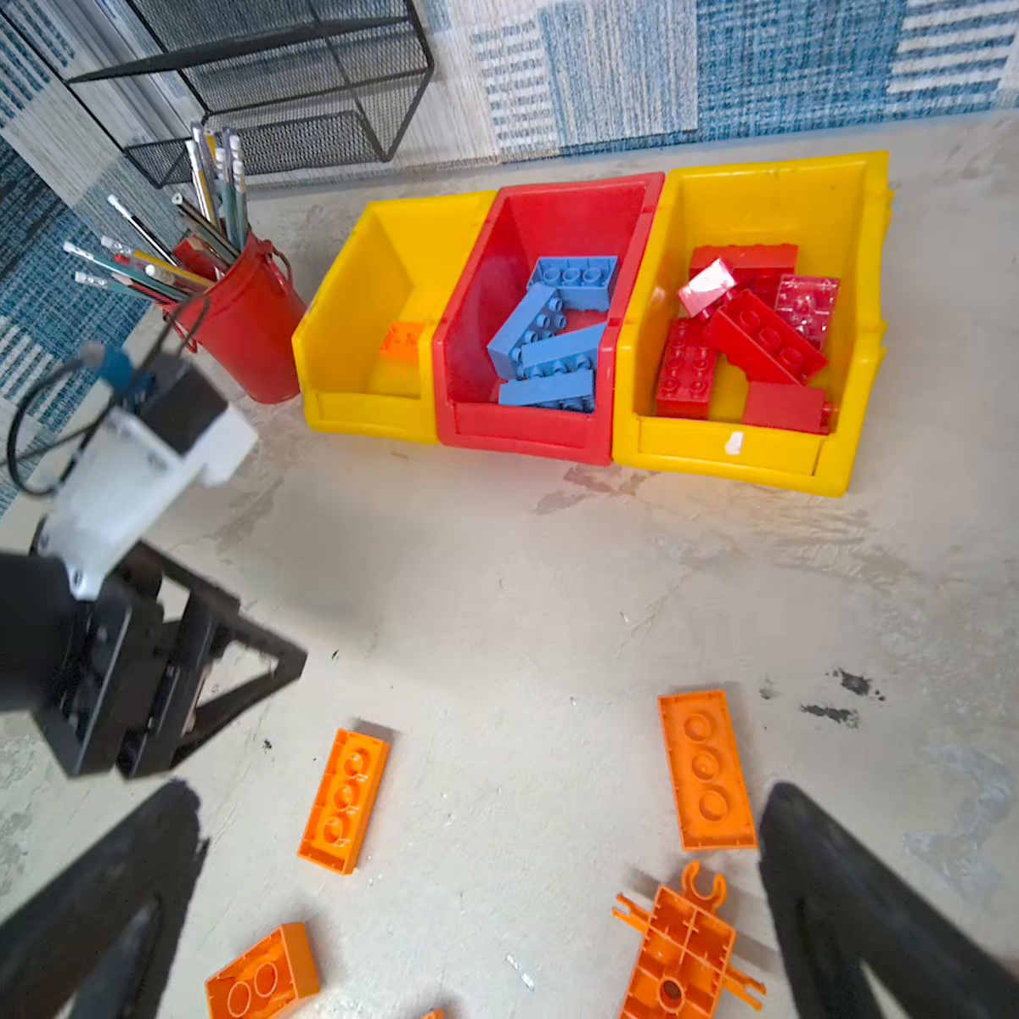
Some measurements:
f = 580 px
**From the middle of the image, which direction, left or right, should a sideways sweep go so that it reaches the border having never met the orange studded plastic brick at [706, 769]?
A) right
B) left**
B)

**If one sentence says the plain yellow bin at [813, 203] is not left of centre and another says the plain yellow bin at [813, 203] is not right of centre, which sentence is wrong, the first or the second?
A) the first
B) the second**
B)

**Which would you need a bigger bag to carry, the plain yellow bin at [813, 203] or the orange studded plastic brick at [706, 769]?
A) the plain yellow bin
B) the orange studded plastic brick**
A)

